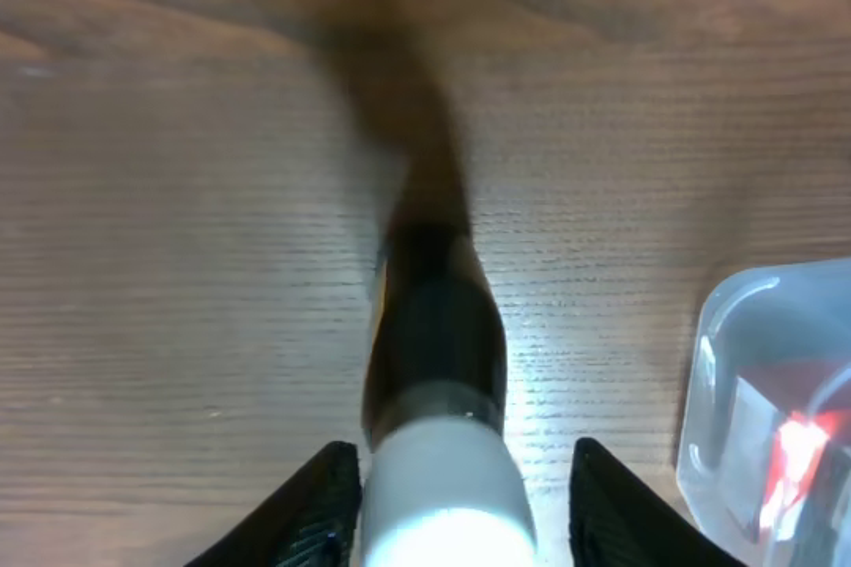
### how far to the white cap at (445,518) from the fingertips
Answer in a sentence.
The gap between the jaw tips and the white cap at (445,518) is about 0.023 m.

